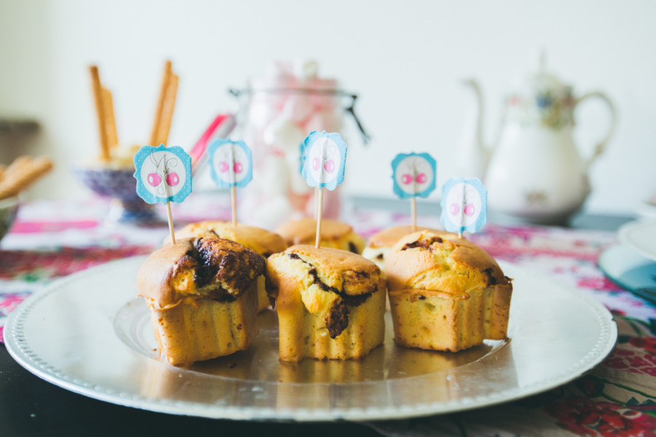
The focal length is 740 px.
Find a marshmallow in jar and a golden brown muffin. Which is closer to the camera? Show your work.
Marshmallow in jar: at (283, 137), depth ≈ 65.6 cm
Golden brown muffin: at (201, 298), depth ≈ 42.9 cm
Depths: 42.9 < 65.6
Closer: golden brown muffin
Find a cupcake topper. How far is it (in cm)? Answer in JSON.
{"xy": [323, 165], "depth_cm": 46.8}
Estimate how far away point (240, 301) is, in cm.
44.1
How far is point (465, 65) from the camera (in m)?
0.946
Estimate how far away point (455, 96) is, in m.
0.970
